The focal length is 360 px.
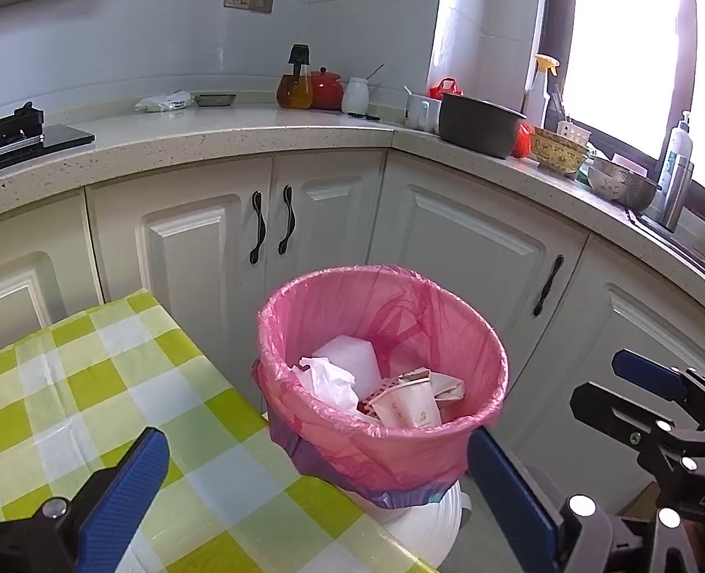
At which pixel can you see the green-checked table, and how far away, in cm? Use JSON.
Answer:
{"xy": [24, 413], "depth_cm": 22.9}

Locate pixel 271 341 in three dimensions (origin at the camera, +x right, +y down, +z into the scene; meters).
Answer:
(-0.065, 0.044, 0.288)

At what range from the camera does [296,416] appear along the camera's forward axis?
0.26 m

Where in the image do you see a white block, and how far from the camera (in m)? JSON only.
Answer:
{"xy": [350, 354], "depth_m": 0.397}

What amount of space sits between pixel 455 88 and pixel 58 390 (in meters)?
1.04

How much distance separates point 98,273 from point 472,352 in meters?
0.47

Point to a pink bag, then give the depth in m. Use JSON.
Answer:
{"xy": [379, 455], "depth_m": 0.238}

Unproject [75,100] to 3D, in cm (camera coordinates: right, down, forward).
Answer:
(-66.4, -49.7, 62.5)

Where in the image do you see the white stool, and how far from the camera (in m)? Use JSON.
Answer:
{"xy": [427, 531], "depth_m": 0.361}

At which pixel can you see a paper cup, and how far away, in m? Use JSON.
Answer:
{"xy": [409, 410], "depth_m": 0.328}

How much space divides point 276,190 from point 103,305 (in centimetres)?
32.8

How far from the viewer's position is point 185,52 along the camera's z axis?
795 mm

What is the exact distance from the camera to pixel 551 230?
1.909 feet

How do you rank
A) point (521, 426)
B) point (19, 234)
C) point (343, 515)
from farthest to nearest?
point (521, 426), point (19, 234), point (343, 515)

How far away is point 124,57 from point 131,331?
798mm

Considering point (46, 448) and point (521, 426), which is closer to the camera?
point (46, 448)

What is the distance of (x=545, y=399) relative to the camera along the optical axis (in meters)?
0.67

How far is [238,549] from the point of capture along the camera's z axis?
0.20 meters

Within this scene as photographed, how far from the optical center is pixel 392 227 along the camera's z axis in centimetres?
81.6

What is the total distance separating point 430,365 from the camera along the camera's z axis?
17.30 inches

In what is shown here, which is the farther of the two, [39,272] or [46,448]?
[39,272]

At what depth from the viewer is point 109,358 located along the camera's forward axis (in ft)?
1.05
